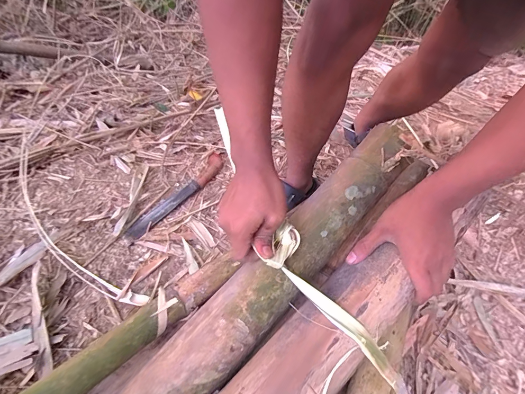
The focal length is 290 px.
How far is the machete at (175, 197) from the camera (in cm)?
75.8
